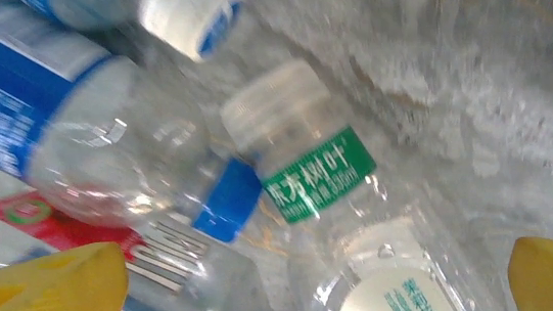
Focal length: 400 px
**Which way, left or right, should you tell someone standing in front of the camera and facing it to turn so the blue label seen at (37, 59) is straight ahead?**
Right.

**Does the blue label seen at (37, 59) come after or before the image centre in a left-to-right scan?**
Before.

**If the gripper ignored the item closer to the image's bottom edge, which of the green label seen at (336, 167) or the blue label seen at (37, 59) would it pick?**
The blue label.

